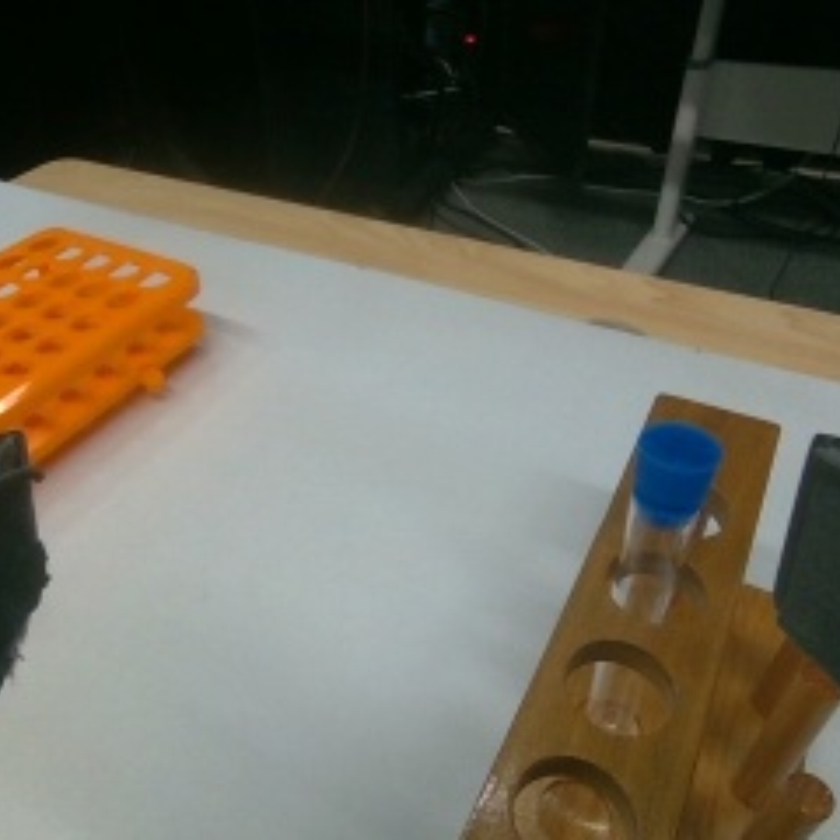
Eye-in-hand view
Of the orange rack at pixel (x=54, y=330) and the blue cap at pixel (x=677, y=467), the more remote from the camera is the orange rack.
Lengthwise, the blue cap at pixel (x=677, y=467) comes in at around 22 mm.
The segment joining the orange rack at pixel (x=54, y=330) and the blue cap at pixel (x=677, y=467) has a length of 293 mm.
